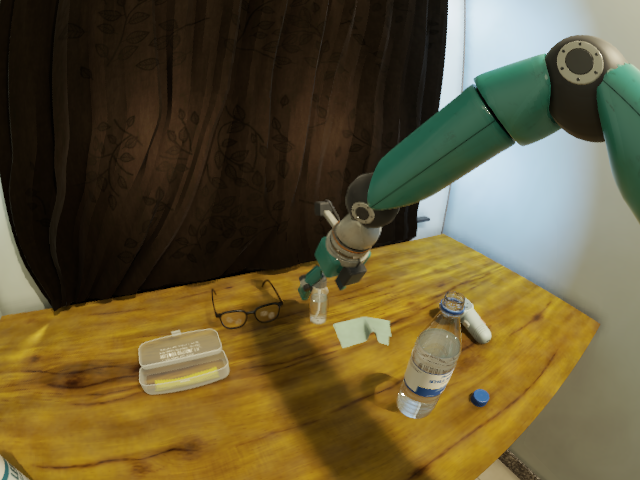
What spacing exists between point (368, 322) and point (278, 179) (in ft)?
1.22

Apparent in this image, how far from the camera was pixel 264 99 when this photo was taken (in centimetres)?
56.3

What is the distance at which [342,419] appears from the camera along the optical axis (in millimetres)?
391

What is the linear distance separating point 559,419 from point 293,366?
37.04 inches

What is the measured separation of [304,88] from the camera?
23.10 inches

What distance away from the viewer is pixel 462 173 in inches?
10.93

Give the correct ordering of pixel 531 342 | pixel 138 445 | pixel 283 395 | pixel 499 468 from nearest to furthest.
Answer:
pixel 138 445
pixel 283 395
pixel 531 342
pixel 499 468

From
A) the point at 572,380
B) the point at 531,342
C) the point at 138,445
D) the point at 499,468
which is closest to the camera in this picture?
the point at 138,445

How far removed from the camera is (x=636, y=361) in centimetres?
43.8

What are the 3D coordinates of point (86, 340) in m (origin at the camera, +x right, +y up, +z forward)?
(-0.482, -0.207, 0.467)

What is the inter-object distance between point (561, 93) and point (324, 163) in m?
0.58

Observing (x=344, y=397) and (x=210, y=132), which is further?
(x=210, y=132)

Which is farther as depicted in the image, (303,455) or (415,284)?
(415,284)

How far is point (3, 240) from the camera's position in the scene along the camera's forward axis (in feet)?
1.42

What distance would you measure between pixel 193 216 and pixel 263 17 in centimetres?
45.0

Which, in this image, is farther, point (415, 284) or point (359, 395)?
point (415, 284)

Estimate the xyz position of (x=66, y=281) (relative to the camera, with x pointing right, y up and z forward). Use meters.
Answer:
(-0.555, -0.091, 0.492)

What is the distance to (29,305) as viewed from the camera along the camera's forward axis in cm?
51.2

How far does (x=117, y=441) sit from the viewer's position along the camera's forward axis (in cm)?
29.8

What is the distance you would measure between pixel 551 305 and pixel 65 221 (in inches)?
46.50

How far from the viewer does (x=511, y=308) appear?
0.64 m

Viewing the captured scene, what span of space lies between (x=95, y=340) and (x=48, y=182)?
0.34 m

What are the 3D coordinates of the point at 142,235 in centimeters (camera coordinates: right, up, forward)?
(-37.2, 0.9, 55.7)
